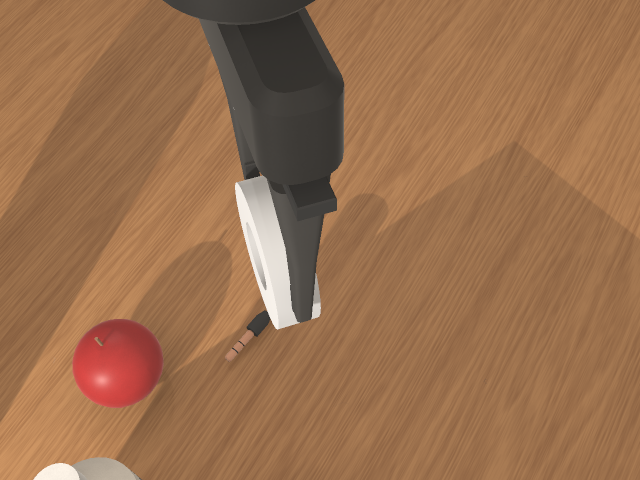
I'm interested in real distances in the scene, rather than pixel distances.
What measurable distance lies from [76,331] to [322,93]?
50.7 cm

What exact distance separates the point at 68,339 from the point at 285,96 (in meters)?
0.51

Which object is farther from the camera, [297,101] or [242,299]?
[242,299]

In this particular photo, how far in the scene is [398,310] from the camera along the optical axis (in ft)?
1.97

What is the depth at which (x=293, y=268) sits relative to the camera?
26.8 cm

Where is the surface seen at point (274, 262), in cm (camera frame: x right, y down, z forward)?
(-1.8, 0.9, 30.4)

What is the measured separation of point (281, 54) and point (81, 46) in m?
0.73

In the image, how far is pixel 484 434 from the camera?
531 mm

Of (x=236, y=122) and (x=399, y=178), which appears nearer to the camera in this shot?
(x=236, y=122)

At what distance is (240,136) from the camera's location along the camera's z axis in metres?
0.33

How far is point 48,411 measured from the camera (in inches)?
23.74

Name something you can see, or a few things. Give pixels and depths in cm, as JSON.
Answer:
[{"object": "plug", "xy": [252, 331], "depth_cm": 60.2}]

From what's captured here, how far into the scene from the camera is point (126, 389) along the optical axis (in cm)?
55.3

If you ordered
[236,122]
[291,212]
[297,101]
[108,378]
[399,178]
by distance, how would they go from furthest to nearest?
[399,178], [108,378], [236,122], [291,212], [297,101]

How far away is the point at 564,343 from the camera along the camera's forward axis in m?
0.56

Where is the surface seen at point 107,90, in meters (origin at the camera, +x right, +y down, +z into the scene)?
(-0.231, -0.162, 0.814)

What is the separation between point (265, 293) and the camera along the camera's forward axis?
1.123ft

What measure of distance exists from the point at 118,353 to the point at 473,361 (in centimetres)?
26.4
